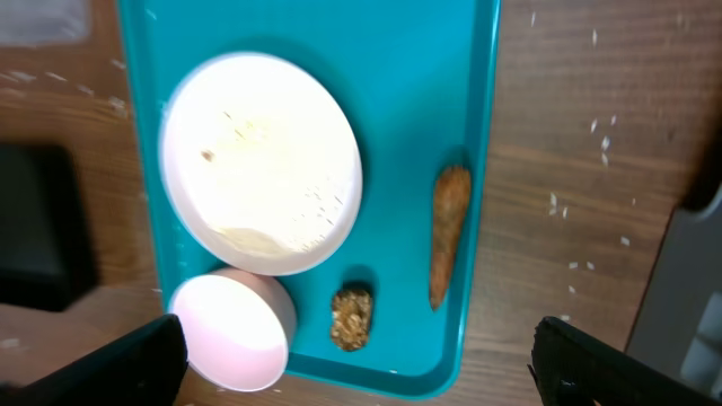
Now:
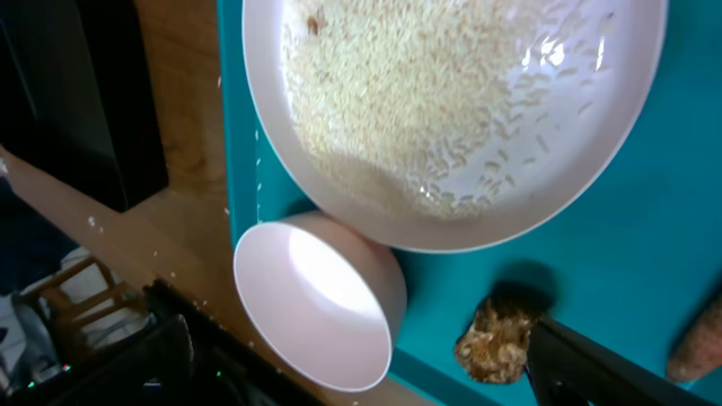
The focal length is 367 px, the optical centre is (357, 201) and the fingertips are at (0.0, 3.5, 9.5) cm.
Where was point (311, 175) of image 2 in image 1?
[219, 244]
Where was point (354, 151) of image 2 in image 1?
[244, 225]
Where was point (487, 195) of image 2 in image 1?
[321, 233]
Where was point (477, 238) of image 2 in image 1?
[320, 255]
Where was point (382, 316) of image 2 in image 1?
[277, 321]
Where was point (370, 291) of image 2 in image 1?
[268, 304]
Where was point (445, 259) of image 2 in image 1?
[311, 278]
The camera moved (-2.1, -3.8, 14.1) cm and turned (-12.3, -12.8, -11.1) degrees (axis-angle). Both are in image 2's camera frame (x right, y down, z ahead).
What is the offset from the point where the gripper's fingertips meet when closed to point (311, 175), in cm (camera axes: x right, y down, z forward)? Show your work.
Same point in image 1: (219, 244)
Lens distortion: small
Without the rotation = (219, 244) rotated by (12.3, 12.8, 11.1) degrees = (308, 147)
Disparity in y = 147 - 175 = -28 px
Pixels from centre = 147 - 201 = -54 px
Depth = (focal length × move down - pixels from centre × move ahead) / disparity = (367 × (-3.8) - (-54) × 14.1) / (-28) = (-1394.6 - (-761.4)) / (-28) = -633.2 / (-28) = 22.6 cm
Right of the camera = (x - centre x) × depth / focal length = (311 - 357) × 22.6 / 367 = -2.8 cm
Down from the camera = (y - centre y) × depth / focal length = (175 - 201) × 22.6 / 367 = -1.6 cm
Offset = (right, down, depth) - fingertips = (-2.8, -1.6, 22.6) - (0.0, 3.5, 9.5) = (-2.8, -5.1, 13.1) cm
Between the fingers? no
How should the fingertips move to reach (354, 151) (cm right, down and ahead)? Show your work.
Same point in image 1: (244, 225)
Lens distortion: small
Without the rotation = (244, 225) rotated by (12.3, 12.8, 11.1) degrees = (333, 133)
Disparity in x = 333 - 354 = -21 px
Pixels from centre = 333 - 357 = -24 px
Depth = (focal length × move right - pixels from centre × move ahead) / disparity = (367 × (-2.1) - (-24) × 14.1) / (-21) = (-770.7 - (-338.4)) / (-21) = -432.3 / (-21) = 20.6 cm
Right of the camera = (x - centre x) × depth / focal length = (354 - 357) × 20.6 / 367 = -0.2 cm
Down from the camera = (y - centre y) × depth / focal length = (151 - 201) × 20.6 / 367 = -2.8 cm
Offset = (right, down, depth) - fingertips = (-0.2, -2.8, 20.6) - (0.0, 3.5, 9.5) = (-0.2, -6.3, 11.1) cm
Between the fingers? no
